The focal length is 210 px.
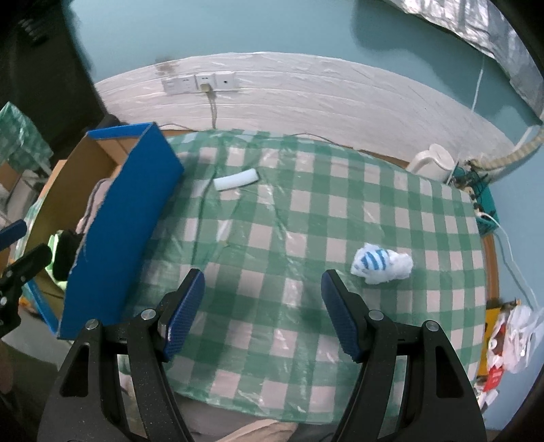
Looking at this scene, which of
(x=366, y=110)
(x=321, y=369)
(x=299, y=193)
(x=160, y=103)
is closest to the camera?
(x=321, y=369)

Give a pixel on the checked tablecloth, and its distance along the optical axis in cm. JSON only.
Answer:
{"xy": [306, 220], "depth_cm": 30.4}

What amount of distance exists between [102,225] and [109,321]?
0.448 feet

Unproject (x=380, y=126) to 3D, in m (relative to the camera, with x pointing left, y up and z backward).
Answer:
(-0.449, 0.358, -0.654)

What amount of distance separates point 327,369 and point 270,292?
127 millimetres

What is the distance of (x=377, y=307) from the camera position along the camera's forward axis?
24.2 cm

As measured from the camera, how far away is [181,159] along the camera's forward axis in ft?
1.134

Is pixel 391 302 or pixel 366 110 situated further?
pixel 366 110

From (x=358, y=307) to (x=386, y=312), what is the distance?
0.226 meters

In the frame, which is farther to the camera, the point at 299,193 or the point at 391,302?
the point at 299,193

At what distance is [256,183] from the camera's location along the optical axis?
0.328 metres

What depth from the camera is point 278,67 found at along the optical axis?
568 millimetres

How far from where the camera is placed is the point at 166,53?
1.799 feet

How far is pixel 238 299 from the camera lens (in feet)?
0.839

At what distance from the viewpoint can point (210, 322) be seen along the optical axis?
23.9cm

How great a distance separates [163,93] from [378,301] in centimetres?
102.6

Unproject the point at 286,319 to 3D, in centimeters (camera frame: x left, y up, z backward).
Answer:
(-3.0, -12.5, -24.3)

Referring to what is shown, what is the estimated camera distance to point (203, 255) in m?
0.277
